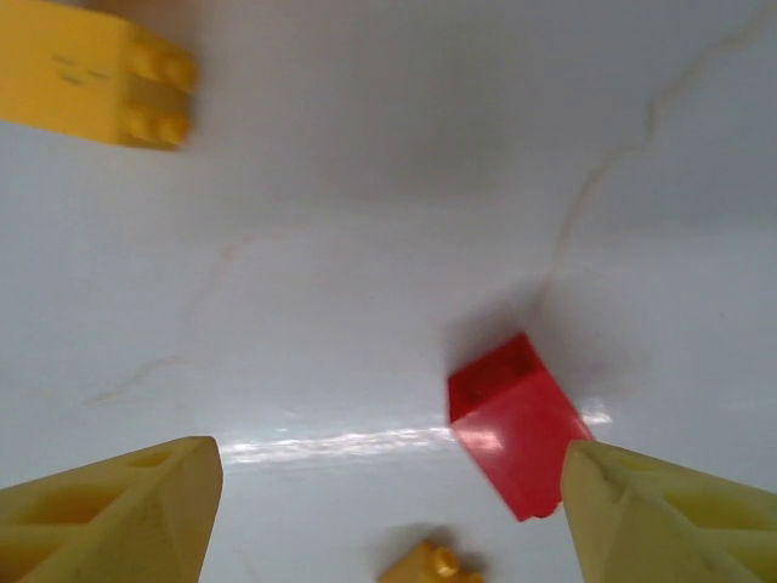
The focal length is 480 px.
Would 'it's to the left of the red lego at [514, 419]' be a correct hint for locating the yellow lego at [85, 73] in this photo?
yes
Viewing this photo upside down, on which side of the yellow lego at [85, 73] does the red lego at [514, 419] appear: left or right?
left
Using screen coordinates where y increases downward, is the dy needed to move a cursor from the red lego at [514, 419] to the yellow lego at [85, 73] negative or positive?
negative
